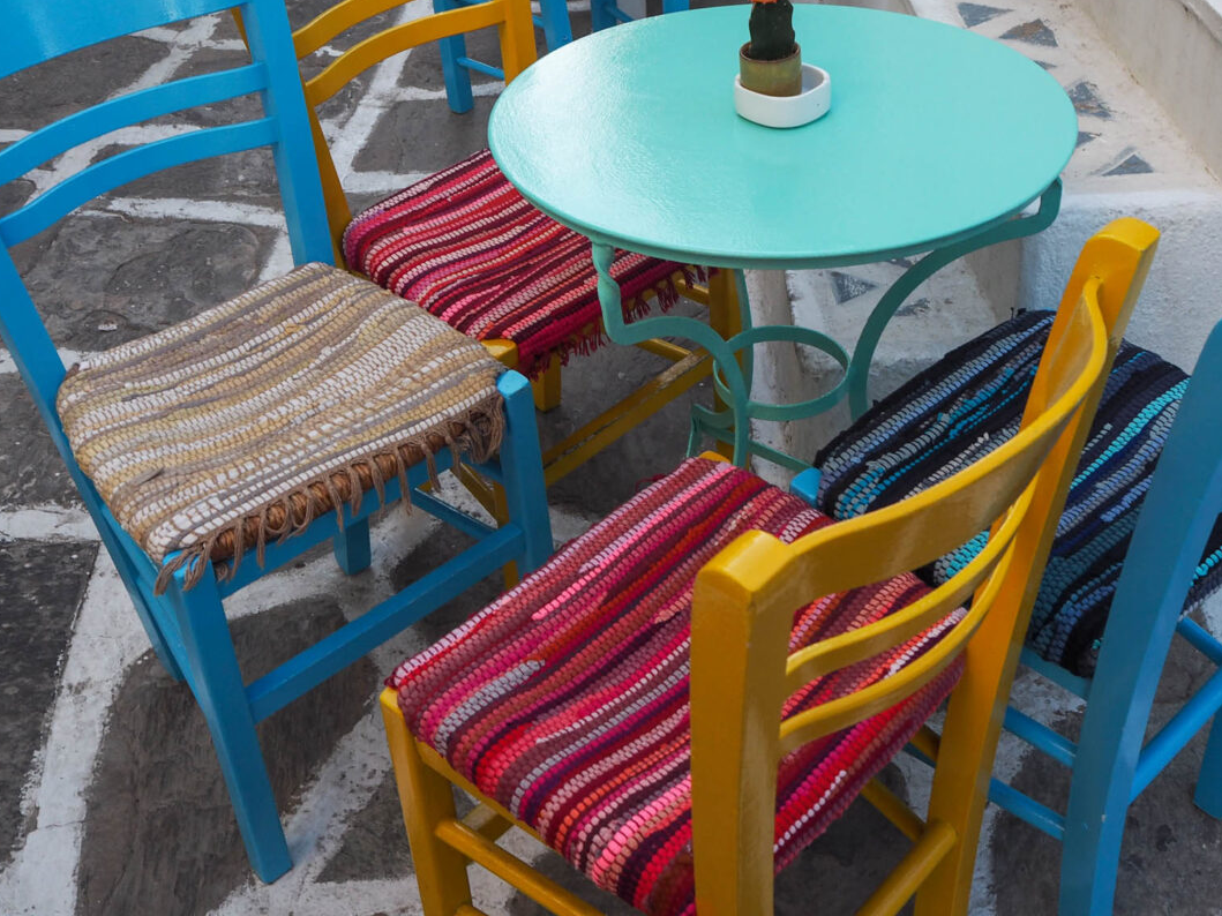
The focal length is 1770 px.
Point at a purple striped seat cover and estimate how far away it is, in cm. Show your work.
Position in the image: (496, 263)
Endpoints: (357, 217), (669, 303)
Size in pixels = sqrt((669 - 357)^2 + (303 - 217)^2) = 324 px
True size ≈ 34.3 cm
Distance from the camera = focal length * true size / size in pixels = 1770 * 34.3 / 324 = 187.4 cm
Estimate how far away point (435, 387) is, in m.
1.656
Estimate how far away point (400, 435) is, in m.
1.602
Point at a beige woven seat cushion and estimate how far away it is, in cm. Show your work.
Position in the image: (272, 413)
Endpoints: (80, 463), (492, 357)
Size in pixels = sqrt((492 - 80)^2 + (463 - 357)^2) = 425 px
True size ≈ 39.4 cm
Distance from the camera = focal length * true size / size in pixels = 1770 * 39.4 / 425 = 164.1 cm
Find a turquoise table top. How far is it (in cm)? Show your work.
Position in the image: (782, 184)
Endpoints: (493, 144), (1071, 139)
Size in pixels = sqrt((1071 - 493)^2 + (144 - 139)^2) = 578 px
True size ≈ 54.3 cm
Distance from the camera = focal length * true size / size in pixels = 1770 * 54.3 / 578 = 166.3 cm
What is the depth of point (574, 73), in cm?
181.5
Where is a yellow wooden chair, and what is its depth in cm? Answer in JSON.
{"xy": [469, 203], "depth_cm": 197.0}
